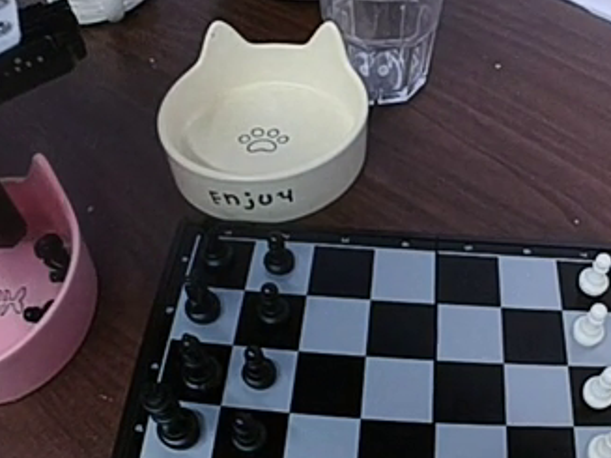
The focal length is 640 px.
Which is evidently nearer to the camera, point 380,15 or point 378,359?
point 378,359

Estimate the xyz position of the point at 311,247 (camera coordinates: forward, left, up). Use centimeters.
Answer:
(33.3, -0.3, -1.0)

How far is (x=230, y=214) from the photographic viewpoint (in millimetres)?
363

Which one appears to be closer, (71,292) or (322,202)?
(71,292)

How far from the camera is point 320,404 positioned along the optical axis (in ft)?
0.91

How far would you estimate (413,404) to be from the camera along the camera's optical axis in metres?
0.27

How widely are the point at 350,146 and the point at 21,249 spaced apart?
0.665 feet

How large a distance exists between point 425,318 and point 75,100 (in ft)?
1.03

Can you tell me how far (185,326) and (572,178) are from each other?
0.819 feet

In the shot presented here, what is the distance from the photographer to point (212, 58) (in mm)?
406

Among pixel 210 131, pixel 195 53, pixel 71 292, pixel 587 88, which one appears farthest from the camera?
pixel 195 53

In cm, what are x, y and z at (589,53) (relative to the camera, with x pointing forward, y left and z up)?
(46.1, -22.5, 14.3)

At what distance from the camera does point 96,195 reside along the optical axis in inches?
15.42

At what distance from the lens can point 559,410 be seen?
26.2 cm

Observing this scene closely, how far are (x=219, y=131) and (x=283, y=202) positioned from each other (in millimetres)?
83

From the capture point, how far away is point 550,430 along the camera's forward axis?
25.6cm

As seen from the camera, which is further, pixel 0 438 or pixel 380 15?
pixel 380 15

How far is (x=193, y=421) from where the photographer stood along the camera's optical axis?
0.27 metres

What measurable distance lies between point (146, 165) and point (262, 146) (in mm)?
79

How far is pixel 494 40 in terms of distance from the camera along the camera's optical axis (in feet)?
1.56

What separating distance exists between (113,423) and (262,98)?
0.23m

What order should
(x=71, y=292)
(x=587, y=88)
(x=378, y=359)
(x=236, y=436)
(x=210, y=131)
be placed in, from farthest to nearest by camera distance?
(x=587, y=88) > (x=210, y=131) > (x=71, y=292) > (x=378, y=359) > (x=236, y=436)

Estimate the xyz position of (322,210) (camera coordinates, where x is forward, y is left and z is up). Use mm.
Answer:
(370, -10, 11)
